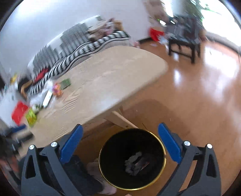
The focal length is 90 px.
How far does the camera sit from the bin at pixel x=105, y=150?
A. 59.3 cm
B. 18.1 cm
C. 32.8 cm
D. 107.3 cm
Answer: C.
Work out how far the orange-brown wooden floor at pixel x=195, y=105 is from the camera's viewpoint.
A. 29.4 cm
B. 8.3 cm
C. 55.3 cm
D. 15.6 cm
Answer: C.
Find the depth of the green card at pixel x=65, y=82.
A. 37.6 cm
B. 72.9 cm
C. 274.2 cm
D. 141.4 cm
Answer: A.
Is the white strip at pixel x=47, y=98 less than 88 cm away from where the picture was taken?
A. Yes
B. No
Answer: A.
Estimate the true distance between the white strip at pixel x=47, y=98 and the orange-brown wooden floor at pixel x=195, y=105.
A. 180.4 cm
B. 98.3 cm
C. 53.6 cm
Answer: B.
